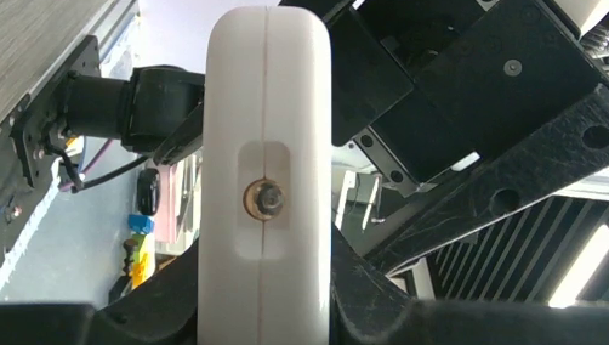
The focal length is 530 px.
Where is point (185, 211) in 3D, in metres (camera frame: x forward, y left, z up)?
(1.004, 0.231, -0.075)

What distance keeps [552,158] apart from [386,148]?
0.068m

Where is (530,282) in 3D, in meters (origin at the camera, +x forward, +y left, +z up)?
(3.326, -1.392, -0.674)

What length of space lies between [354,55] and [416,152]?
4.6cm

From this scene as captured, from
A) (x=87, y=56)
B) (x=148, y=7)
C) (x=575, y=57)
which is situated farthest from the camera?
(x=148, y=7)

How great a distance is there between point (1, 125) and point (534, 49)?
397 mm

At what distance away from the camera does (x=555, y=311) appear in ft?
0.115

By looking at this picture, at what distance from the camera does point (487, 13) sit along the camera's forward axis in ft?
0.563

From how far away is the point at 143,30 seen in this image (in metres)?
0.796

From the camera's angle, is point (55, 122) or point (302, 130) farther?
point (55, 122)

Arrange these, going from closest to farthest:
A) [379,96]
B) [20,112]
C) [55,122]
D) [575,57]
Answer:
[575,57], [379,96], [20,112], [55,122]

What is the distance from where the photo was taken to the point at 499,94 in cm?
17.8

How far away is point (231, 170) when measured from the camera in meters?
0.075

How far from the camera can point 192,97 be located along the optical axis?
1.662ft

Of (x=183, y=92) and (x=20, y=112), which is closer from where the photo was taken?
(x=20, y=112)

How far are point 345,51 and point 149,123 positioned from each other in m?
0.339

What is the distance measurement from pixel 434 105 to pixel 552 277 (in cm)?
332.4

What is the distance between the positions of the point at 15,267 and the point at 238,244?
464 mm

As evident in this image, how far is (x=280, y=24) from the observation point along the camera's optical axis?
0.253 ft

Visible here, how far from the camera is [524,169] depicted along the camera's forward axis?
168 millimetres

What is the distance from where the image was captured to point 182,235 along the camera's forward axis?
3.330 feet

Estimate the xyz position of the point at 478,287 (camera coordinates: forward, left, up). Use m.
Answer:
(3.873, -1.249, -0.822)

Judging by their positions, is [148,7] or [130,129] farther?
[148,7]
